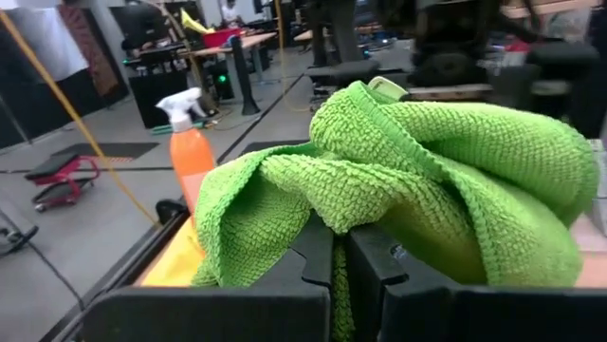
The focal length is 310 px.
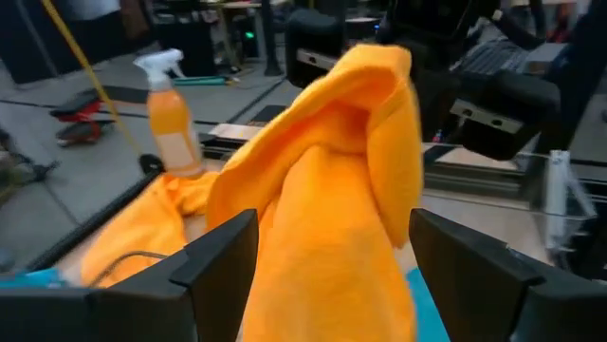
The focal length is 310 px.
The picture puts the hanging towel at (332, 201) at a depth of 0.13 meters.
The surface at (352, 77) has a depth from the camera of 0.13 meters.
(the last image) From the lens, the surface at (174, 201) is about 0.56 meters away.
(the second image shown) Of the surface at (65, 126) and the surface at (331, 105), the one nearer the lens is the surface at (331, 105).
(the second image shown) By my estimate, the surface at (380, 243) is 0.13 meters from the camera.
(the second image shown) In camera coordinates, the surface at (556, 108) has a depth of 0.18 meters.
